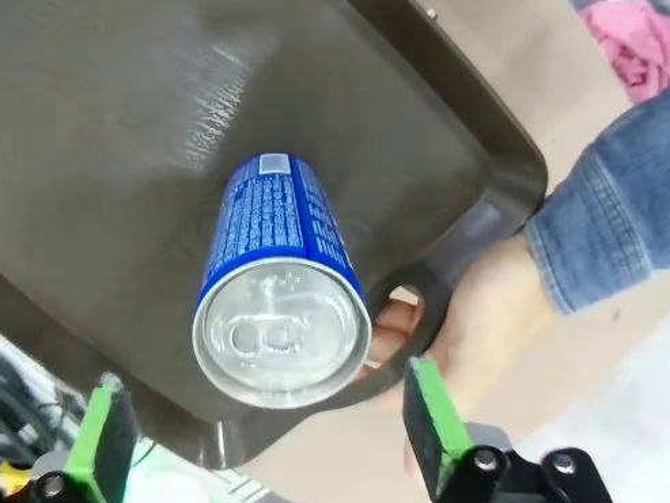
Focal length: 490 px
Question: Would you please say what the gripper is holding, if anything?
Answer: Nothing, its jaws are open

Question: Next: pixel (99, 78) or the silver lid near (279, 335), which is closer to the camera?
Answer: the silver lid near (279, 335)

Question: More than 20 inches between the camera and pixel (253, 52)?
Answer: nope

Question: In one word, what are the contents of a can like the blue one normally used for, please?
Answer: Drinking

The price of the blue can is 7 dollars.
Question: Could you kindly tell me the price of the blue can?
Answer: 7 dollars

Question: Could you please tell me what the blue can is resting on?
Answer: A dark brown tray

